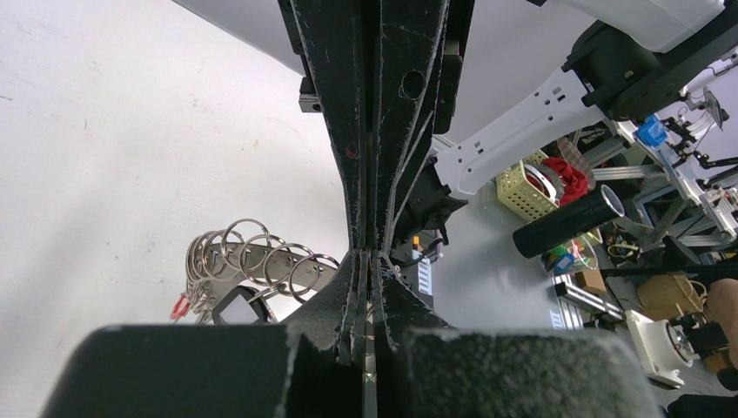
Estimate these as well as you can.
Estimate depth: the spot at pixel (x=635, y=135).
265.5 centimeters, roughly.
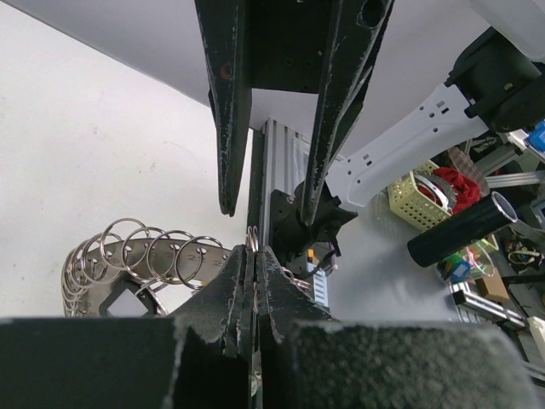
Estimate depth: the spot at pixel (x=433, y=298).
79.0 centimeters, roughly.
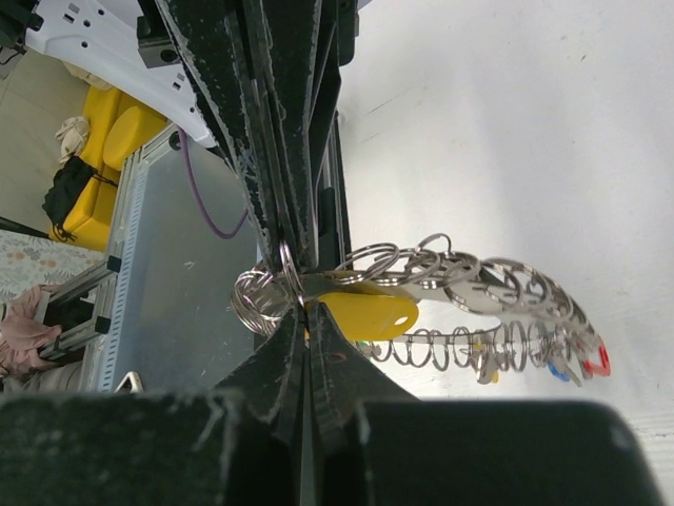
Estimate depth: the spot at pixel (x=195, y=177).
79.9 centimeters, roughly.
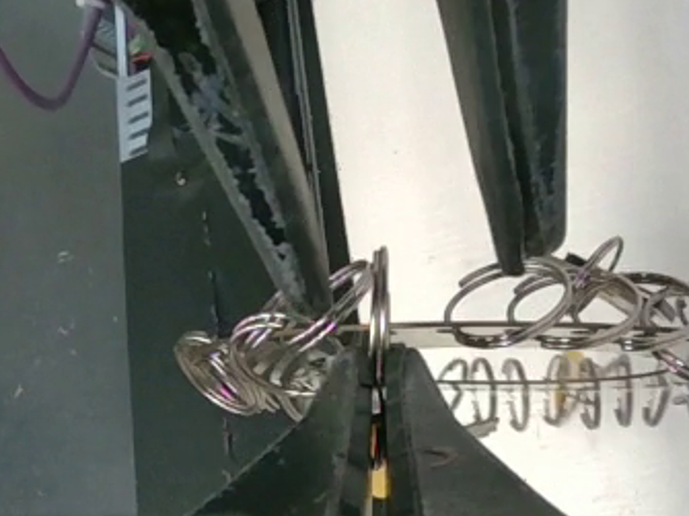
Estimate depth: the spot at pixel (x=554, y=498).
38.3 centimeters, roughly.
